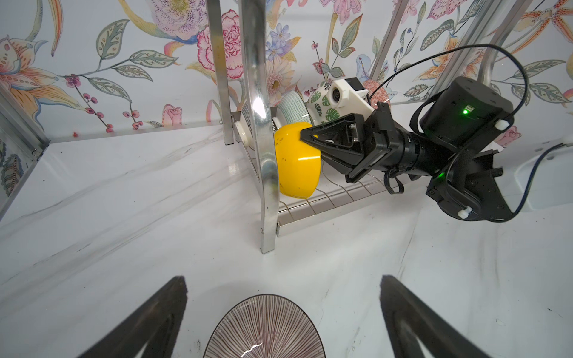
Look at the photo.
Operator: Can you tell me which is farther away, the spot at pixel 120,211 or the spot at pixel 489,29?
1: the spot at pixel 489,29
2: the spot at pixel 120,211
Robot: 1: the spot at pixel 489,29
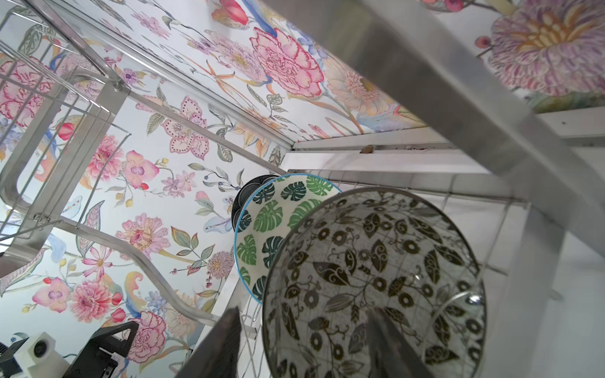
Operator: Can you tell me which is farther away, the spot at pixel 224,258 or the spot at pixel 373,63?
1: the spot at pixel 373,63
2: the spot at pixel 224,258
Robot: 2: the spot at pixel 224,258
